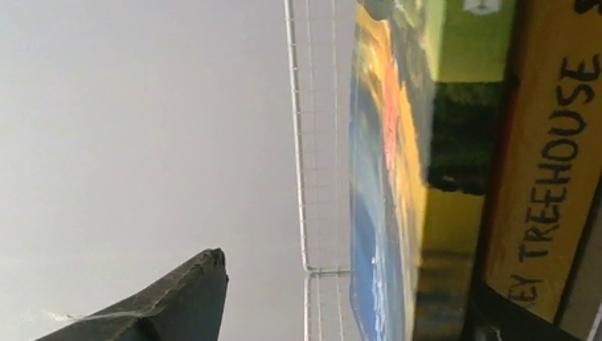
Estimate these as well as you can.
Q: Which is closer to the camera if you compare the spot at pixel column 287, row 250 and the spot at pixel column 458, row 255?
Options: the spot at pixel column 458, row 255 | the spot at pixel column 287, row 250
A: the spot at pixel column 458, row 255
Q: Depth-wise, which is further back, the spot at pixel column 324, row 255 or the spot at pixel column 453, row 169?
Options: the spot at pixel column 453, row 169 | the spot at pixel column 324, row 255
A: the spot at pixel column 324, row 255
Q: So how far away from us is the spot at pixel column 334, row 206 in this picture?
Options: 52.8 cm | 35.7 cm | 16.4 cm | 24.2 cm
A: 35.7 cm
